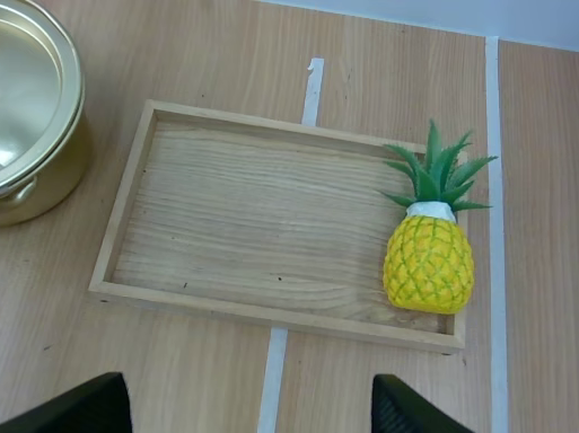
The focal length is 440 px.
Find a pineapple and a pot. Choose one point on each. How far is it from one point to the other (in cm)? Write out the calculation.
Pineapple: pixel (428, 276), depth ≈ 27.6 cm
Pot: pixel (11, 129), depth ≈ 27.7 cm
Gap across the image ≈ 28.0 cm
Depth gap = 27.7 - 27.6 = 0.1 cm
Distance = √(gap across the image² + depth gap²) = √(28.0² + 0.1²) = 28.0 cm
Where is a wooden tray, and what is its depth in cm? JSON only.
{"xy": [249, 219], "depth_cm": 33.8}
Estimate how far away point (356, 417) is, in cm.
30.8
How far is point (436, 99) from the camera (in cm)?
39.5
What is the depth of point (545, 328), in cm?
33.7
